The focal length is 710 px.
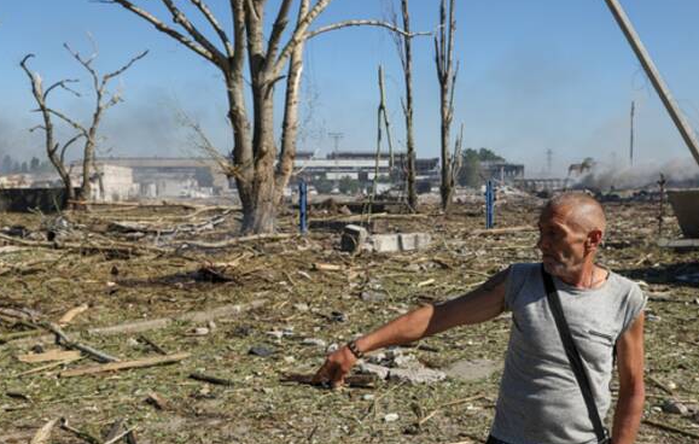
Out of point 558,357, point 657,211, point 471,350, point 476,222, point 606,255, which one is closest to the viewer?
point 558,357

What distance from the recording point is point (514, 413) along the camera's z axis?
2.53 meters

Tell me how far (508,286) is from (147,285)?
23.9 ft

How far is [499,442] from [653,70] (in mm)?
9348

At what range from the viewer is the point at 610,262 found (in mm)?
12062

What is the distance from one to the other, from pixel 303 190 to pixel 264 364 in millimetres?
10105

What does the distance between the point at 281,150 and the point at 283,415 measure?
1014 centimetres

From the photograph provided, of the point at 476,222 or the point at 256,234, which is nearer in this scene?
the point at 256,234

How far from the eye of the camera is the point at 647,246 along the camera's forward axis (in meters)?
13.9

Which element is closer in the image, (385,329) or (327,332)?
(385,329)

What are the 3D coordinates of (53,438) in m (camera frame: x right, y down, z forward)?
(-1.83, 1.34, 4.44)

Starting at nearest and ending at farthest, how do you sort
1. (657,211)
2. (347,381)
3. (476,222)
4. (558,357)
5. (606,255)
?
(558,357)
(347,381)
(606,255)
(476,222)
(657,211)

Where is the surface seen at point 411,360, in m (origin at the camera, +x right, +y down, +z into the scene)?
(0.53, 1.18, 6.10)

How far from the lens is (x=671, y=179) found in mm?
61459

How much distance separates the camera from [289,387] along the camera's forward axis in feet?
17.9

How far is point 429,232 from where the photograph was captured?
1794cm

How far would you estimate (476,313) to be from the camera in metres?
2.61

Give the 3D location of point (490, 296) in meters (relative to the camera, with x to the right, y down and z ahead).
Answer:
(0.51, 0.27, 2.60)

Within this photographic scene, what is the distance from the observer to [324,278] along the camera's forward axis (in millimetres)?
10122

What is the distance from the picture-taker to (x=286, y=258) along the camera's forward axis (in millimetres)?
11184

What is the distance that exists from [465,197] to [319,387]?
4435cm

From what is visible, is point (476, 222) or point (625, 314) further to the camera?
point (476, 222)

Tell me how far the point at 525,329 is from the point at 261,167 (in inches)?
467
